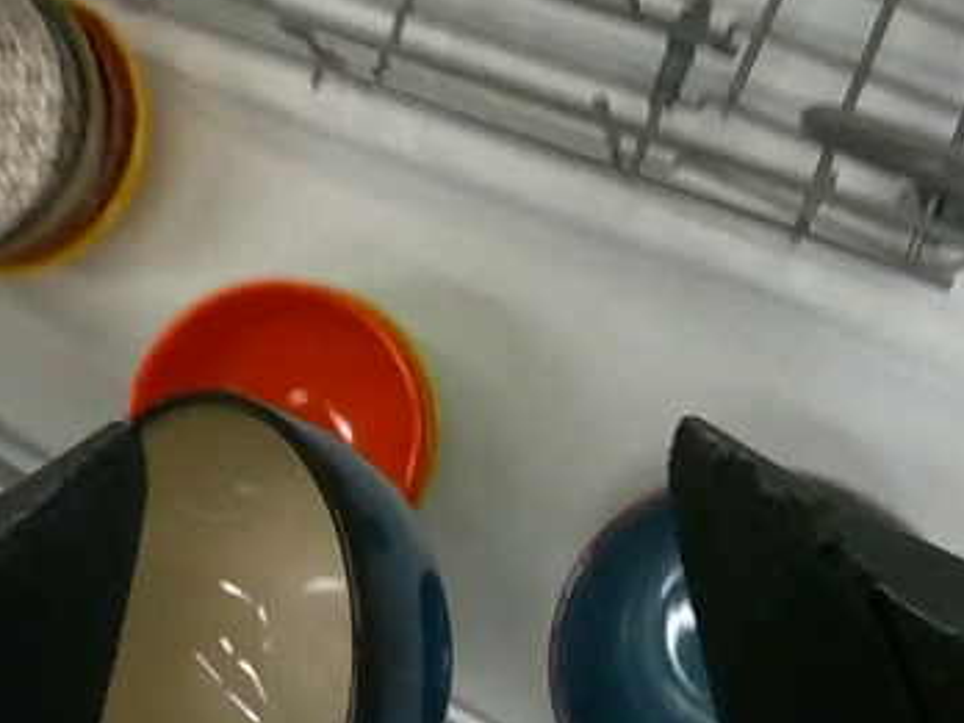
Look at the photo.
The left-right offset of the black-and-cream bowl near x=261, y=685 with respect to the end effector is 4.0 cm to the left.
Relative to the end effector, the orange bowl near x=292, y=380 falls on the left.
Only counting the approach direction, the orange bowl near x=292, y=380 is forward of the fingertip plane by 16.7 cm.
The black-and-cream bowl near x=261, y=685 lies ahead of the gripper tips, along the gripper axis, by 2.1 cm.
